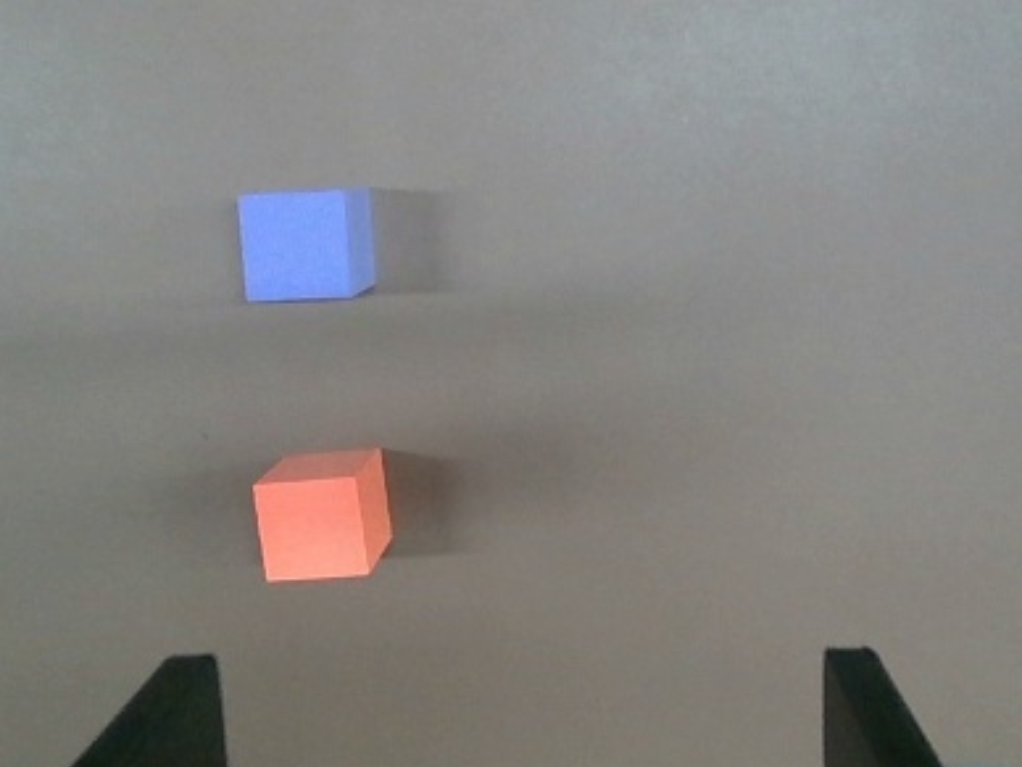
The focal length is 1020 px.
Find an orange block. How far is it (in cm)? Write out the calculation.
Position in the image: (325, 517)
Edges: (258, 521), (389, 510)
Size in the image = √((389 − 258)² + (521 − 510)²) = 131 px
Real size ≈ 7.8 cm
Depth = focal length × real size / size in the image = 1020 × 7.8 / 131 = 60.7 cm
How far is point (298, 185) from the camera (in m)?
0.622
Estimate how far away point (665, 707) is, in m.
0.664
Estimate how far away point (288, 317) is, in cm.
63.5
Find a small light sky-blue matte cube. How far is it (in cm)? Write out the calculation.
Position in the image: (306, 241)
Edges: (243, 249), (371, 242)
Size in the image = √((371 − 243)² + (249 − 242)²) = 128 px
Real size ≈ 7.1 cm
Depth = focal length × real size / size in the image = 1020 × 7.1 / 128 = 56.6 cm
